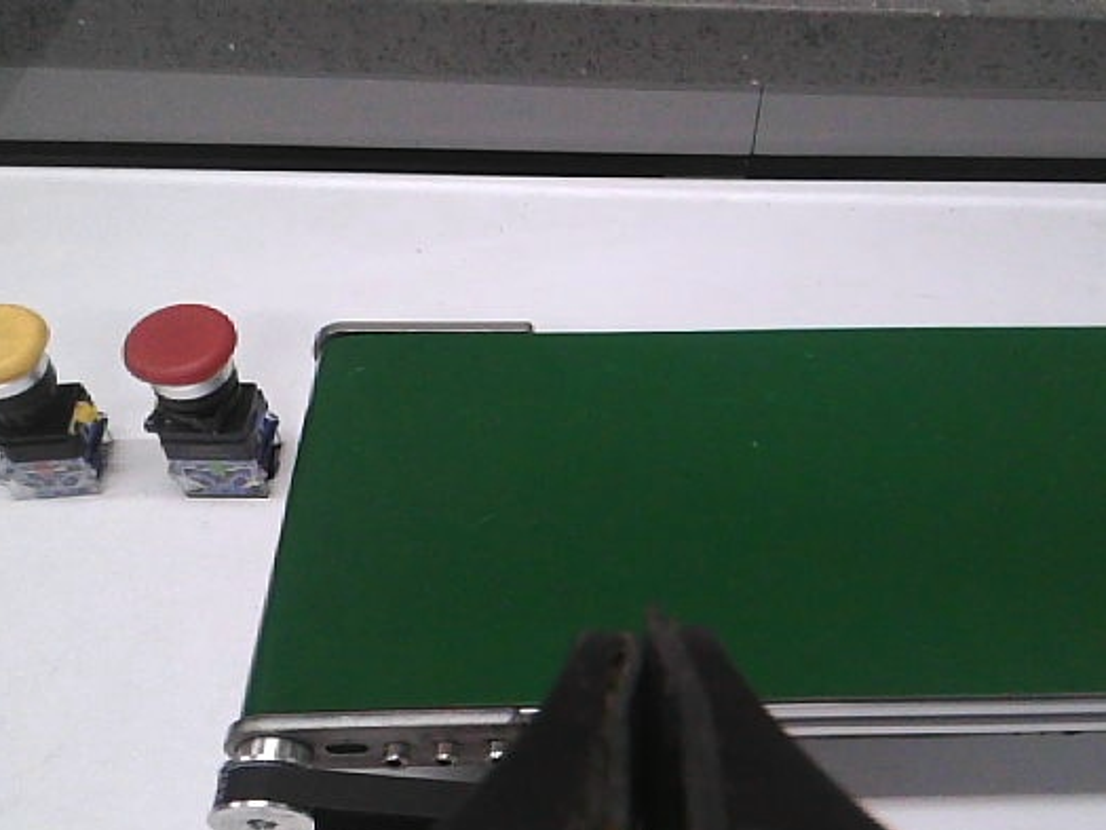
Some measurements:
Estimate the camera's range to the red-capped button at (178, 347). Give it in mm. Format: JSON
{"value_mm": 365}
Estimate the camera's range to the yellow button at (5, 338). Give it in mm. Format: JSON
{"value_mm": 366}
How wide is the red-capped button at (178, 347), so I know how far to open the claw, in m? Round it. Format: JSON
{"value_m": 0.04}
